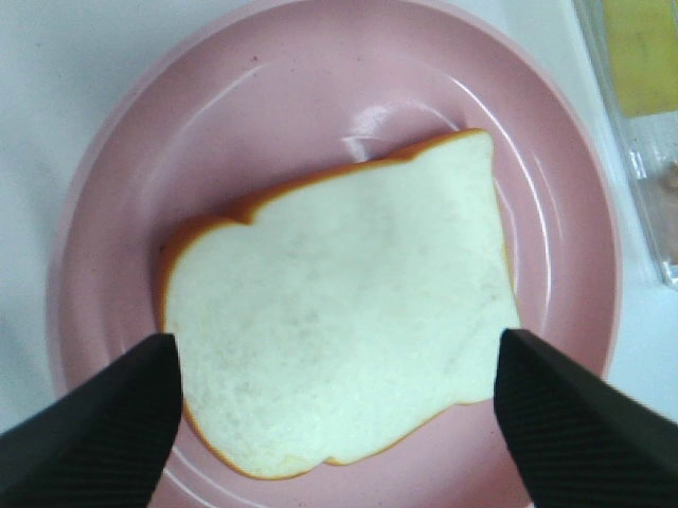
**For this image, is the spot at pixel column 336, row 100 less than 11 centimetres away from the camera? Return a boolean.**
false

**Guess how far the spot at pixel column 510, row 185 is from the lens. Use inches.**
roughly 8.6 inches

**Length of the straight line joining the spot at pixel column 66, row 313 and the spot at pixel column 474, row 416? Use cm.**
roughly 16.4 centimetres

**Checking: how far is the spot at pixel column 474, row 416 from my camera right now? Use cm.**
roughly 22.3 centimetres

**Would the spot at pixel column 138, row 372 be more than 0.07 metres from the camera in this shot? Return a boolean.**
true

